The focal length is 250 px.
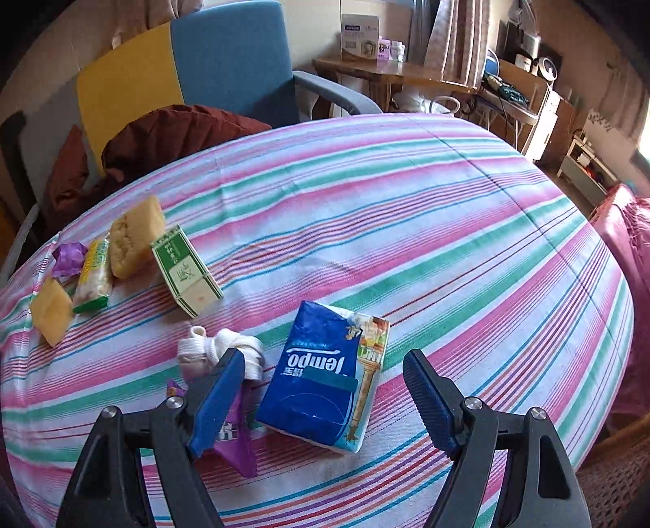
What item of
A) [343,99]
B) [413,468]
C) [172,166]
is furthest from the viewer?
[343,99]

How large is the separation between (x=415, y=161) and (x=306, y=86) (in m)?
0.591

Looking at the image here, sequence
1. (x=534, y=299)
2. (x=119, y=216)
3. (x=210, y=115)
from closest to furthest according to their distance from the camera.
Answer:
(x=534, y=299) → (x=119, y=216) → (x=210, y=115)

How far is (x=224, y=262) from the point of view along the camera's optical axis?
0.622ft

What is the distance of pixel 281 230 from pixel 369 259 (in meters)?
0.078

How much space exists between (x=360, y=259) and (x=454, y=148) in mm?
280

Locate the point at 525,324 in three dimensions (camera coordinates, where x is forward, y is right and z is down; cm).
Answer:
(15.1, 16.4, 3.3)

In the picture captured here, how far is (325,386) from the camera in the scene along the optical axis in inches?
4.40

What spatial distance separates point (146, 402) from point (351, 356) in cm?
14.4

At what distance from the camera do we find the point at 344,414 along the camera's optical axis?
0.104 metres

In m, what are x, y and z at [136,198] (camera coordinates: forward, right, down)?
(0.252, -0.251, -0.115)

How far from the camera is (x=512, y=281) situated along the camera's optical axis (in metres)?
0.174

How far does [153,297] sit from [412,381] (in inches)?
7.78

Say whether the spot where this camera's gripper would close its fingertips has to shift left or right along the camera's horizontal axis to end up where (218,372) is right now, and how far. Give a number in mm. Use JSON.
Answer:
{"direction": "left", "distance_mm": 43}

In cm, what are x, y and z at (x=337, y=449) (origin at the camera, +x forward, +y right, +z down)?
(10.0, 0.7, 7.8)

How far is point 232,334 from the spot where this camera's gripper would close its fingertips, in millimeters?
54

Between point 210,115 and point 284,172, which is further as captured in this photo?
point 210,115

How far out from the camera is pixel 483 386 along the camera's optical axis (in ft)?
0.423

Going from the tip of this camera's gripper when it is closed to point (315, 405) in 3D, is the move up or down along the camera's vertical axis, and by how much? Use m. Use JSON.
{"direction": "down", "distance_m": 0.020}

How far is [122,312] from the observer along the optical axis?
0.536 feet

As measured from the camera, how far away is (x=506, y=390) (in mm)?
124

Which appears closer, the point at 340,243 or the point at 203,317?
the point at 203,317

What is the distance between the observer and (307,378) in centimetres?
11.5

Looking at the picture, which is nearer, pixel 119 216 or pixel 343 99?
pixel 119 216

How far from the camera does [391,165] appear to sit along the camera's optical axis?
10.32 inches

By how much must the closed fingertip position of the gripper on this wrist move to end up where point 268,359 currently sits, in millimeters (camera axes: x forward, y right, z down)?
(19, -35, 10)

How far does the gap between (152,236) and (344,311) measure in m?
0.172
